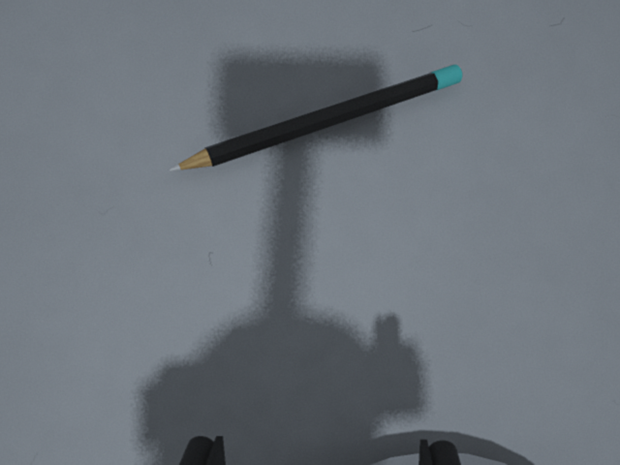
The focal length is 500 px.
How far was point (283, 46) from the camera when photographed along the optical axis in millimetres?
228

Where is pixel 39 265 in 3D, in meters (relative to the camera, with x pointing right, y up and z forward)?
(-0.103, -0.013, 0.193)

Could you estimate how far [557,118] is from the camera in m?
0.243

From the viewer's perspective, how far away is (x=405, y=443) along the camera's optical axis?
0.656ft

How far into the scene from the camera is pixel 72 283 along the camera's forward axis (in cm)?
19.3

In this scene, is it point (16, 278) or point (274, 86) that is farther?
point (274, 86)

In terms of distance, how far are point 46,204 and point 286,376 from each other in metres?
0.115

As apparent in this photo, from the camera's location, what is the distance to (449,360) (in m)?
0.210

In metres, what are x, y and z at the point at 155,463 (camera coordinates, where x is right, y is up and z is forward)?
(-0.057, -0.085, 0.185)

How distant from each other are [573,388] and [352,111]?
157 millimetres

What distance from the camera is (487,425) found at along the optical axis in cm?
20.6

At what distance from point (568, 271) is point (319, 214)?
0.393ft

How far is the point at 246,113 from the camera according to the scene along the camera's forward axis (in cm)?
21.8

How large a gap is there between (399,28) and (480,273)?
0.123m

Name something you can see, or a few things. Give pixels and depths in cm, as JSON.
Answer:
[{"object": "pencil", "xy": [321, 119], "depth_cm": 21.4}]

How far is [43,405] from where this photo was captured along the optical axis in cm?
18.4
